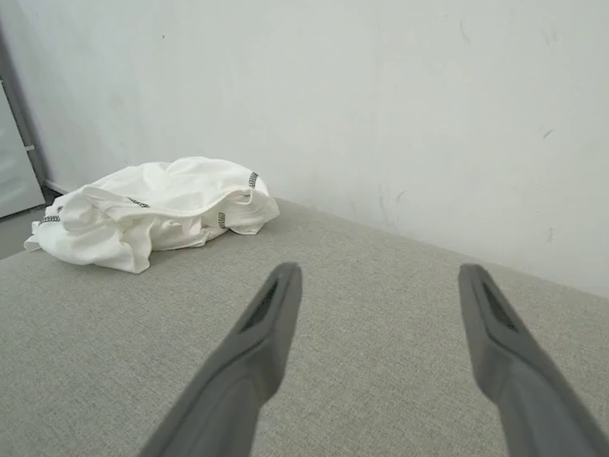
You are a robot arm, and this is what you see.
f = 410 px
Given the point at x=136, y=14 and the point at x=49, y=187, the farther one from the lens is the point at x=49, y=187.
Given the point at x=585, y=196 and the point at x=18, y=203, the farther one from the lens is the point at x=18, y=203.
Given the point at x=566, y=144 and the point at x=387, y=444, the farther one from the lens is the point at x=566, y=144.
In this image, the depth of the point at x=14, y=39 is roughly 142 centimeters.
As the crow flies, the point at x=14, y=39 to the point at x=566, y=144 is 162 centimeters.
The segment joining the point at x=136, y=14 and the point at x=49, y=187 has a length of 104 centimeters.
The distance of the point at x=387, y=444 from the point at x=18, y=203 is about 170 centimeters.
